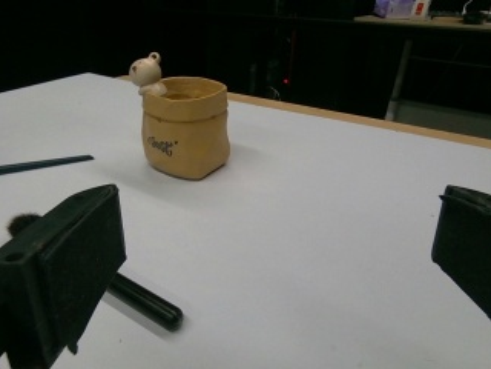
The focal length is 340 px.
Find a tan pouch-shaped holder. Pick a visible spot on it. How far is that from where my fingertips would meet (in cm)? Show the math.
Where the fingertips would meet: at (274, 204), depth ≈ 11.2 cm
Tan pouch-shaped holder: at (186, 145), depth ≈ 28.9 cm
Forward = object depth − fingertip depth = 28.9 − 11.2 = 17.7 cm
Right of the fingertips ≈ -6.2 cm
Down from the fingertips ≈ -4.0 cm
Total distance = √(forward² + right² + down²) = √(17.7² + (-6.2)² + (-4.0)²) = 19.2 cm
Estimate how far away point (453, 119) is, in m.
1.462
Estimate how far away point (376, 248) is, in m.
0.230
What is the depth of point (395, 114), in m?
1.596
